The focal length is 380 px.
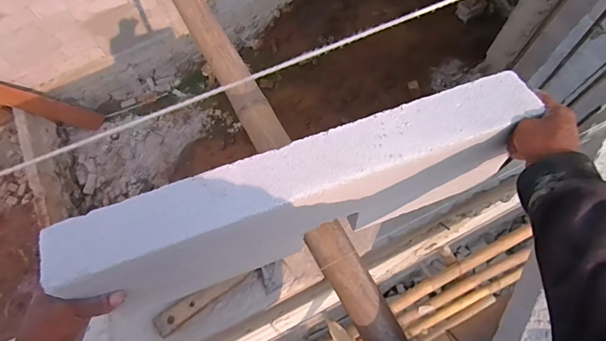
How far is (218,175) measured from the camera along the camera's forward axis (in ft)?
1.430

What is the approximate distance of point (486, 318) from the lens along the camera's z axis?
0.525 m

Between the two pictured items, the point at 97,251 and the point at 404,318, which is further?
the point at 404,318

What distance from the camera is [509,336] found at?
458 mm

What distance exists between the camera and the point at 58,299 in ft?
1.346

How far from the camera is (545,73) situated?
0.699 meters

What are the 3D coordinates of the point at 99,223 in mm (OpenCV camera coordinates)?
(-222, 58, 413)

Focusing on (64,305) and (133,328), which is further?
(133,328)

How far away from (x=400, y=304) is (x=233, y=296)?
1639 mm

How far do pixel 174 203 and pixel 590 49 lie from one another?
0.663m

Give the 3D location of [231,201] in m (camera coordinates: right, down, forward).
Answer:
(-0.078, 0.034, 0.416)

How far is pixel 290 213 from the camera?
44.1 centimetres

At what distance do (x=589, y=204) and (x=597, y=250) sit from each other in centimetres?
5.1

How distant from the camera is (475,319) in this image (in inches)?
20.89

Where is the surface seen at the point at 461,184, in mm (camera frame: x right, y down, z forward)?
(245, 21, 585)

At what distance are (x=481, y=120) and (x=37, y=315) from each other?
54.1 cm

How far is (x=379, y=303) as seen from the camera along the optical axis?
0.582 metres

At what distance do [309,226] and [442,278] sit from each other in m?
1.766

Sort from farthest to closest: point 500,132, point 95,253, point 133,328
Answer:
point 133,328 > point 500,132 > point 95,253

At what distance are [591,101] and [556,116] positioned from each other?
10.18 inches

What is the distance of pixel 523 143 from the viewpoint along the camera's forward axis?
16.87 inches

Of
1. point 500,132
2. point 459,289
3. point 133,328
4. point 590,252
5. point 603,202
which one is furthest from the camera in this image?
point 459,289

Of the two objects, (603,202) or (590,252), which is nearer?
(590,252)
